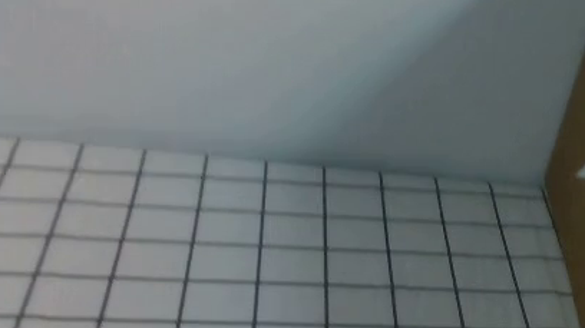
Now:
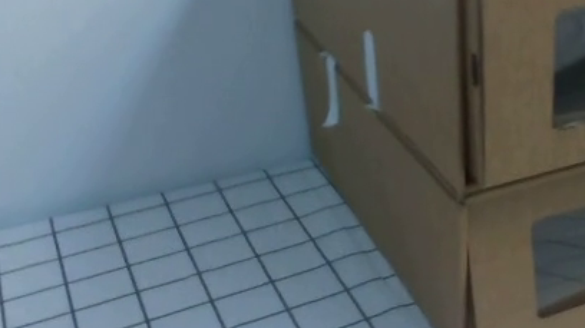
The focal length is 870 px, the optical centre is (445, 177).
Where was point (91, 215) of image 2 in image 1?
[305, 173]
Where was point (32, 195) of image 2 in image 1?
[257, 130]
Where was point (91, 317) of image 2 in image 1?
[273, 298]
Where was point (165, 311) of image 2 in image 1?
[347, 321]
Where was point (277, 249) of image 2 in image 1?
[478, 290]
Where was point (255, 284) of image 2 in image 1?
[446, 324]
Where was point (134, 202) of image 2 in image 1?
[350, 172]
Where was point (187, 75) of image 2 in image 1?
[452, 64]
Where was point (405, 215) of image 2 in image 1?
out of view
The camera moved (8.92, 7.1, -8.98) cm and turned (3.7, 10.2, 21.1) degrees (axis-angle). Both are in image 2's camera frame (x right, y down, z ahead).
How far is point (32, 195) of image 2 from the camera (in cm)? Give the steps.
Same point in image 1: (257, 130)
Lens distortion: small
Corrected for the turn = (257, 130) rotated by (-3.7, -10.2, -21.1) degrees = (96, 288)
Shift in y = 288 - 195 = 93 px
Pixels from centre = 288 - 177 = 111 px
Depth = (focal length * move down - pixels from centre * move ahead) / shift = (870 * 7.1 - 111 * (-8.98)) / 93 = (6177 - (-996.78)) / 93 = 7173.78 / 93 = 77.1 cm
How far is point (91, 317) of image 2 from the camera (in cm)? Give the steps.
Same point in image 1: (273, 298)
Lens distortion: small
Corrected for the turn = (273, 298) rotated by (-3.7, -10.2, -21.1) degrees = (175, 449)
Shift in y = 449 - 317 = 132 px
Pixels from centre = 449 - 177 = 272 px
Depth = (focal length * move down - pixels from centre * move ahead) / shift = (870 * 7.1 - 272 * (-8.98)) / 132 = (6177 - (-2442.56)) / 132 = 8619.56 / 132 = 65.3 cm
